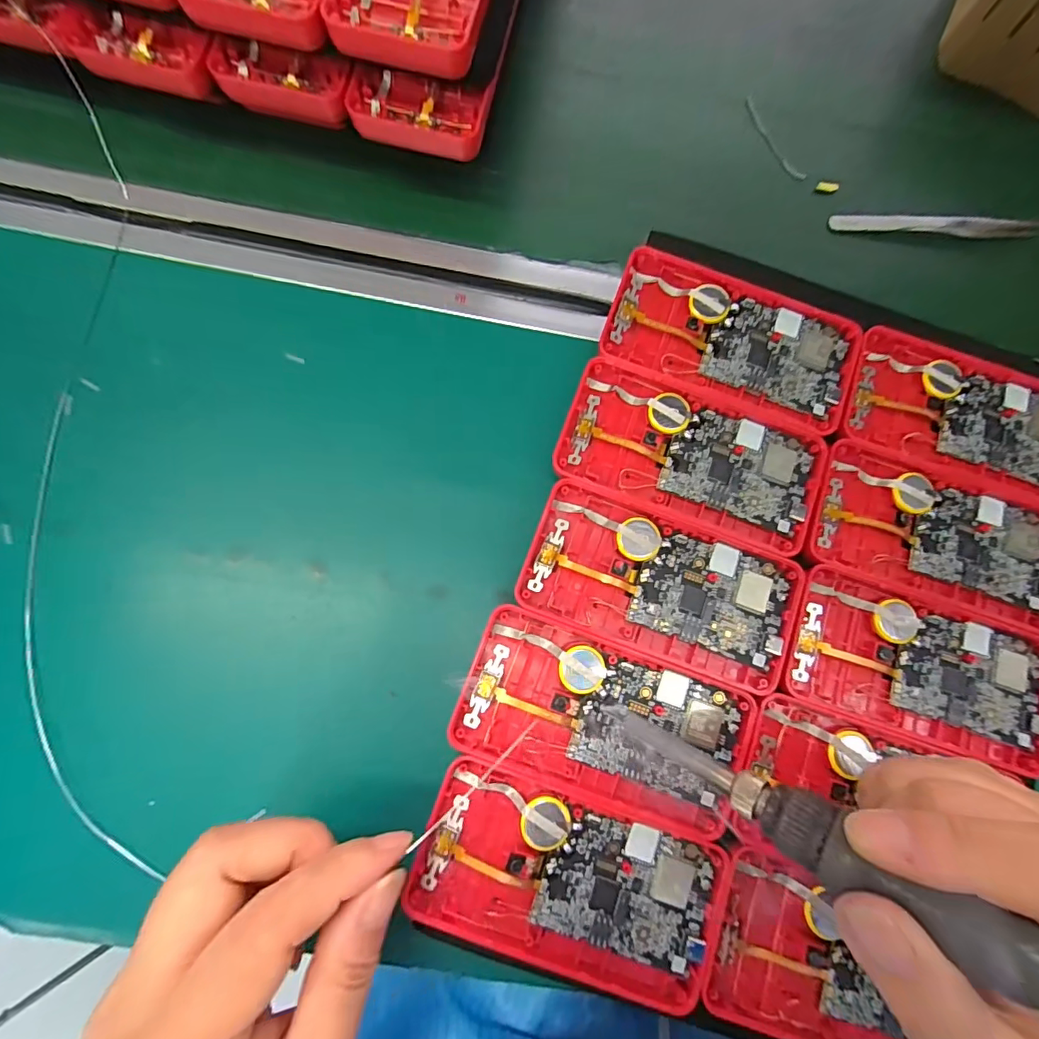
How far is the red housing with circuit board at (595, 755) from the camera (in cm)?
20.9
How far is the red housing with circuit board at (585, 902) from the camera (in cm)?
19.8
